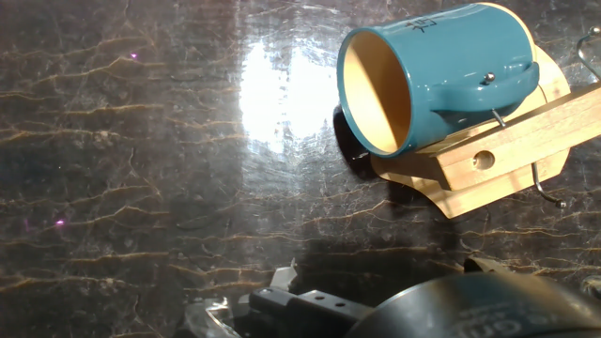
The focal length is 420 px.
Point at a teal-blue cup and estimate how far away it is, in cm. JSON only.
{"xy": [439, 67], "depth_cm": 23.2}
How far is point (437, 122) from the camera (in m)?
0.243
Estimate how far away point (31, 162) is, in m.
0.423
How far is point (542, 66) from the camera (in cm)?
40.9
